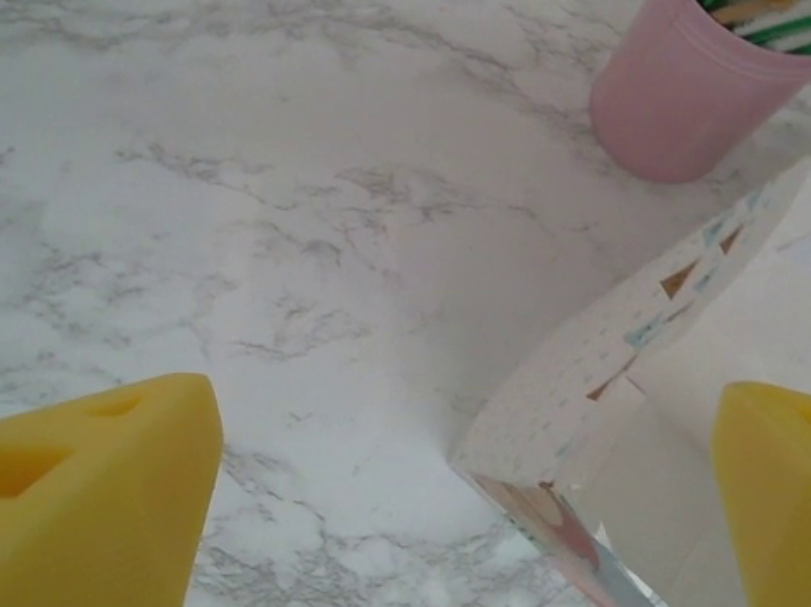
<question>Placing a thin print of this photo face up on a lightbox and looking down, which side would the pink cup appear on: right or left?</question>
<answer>right</answer>
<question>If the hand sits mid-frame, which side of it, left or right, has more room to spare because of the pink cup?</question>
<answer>left</answer>
